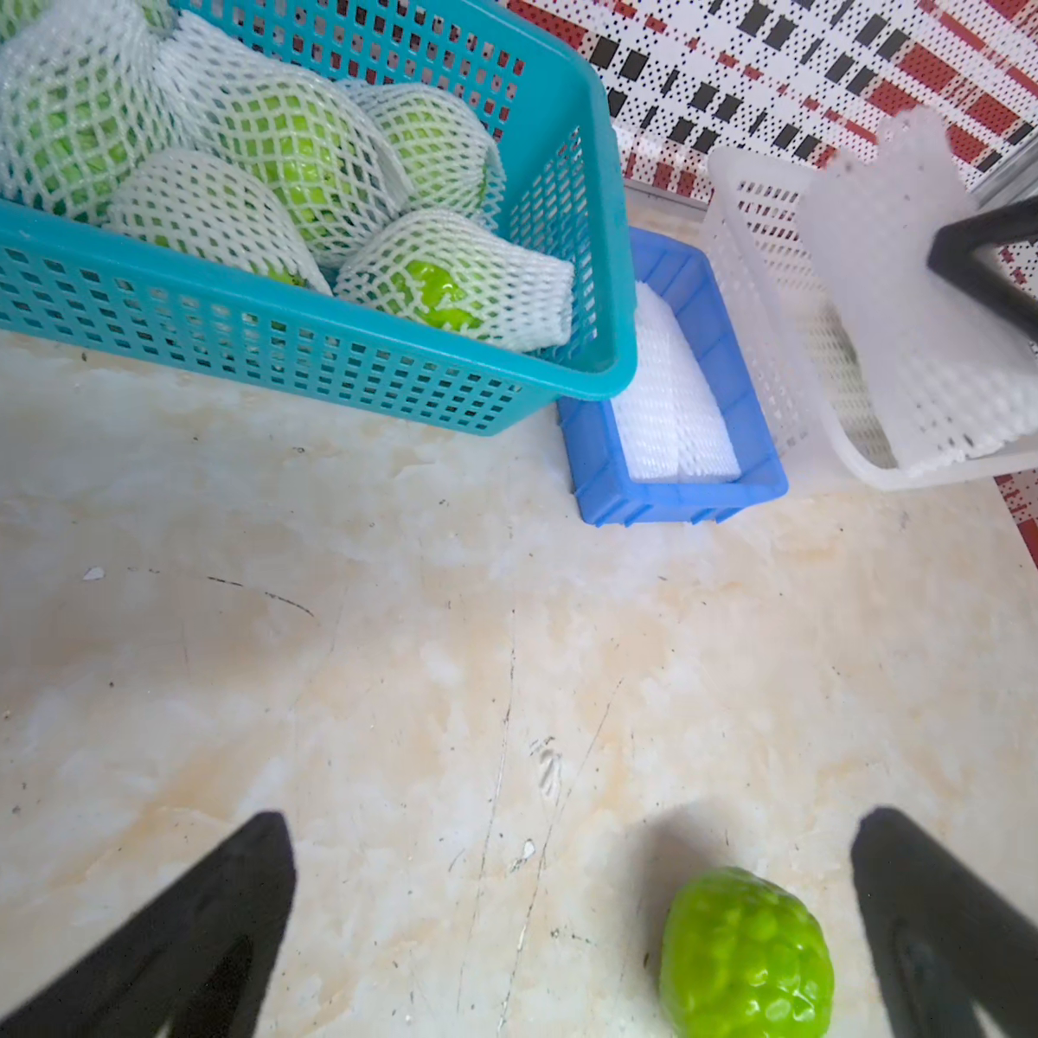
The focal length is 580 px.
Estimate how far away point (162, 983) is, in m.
0.067
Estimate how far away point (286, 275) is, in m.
0.242
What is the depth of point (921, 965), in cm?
8.1
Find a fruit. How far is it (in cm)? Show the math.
Pixel: (746, 958)
Edge pixels: (661, 952), (829, 952)
Apparent span = 829 - 661 = 168 px
True span ≈ 7.2 cm
Distance from the camera = focal length · true span / apparent span = 580 · 7.2 / 168 = 24.9 cm
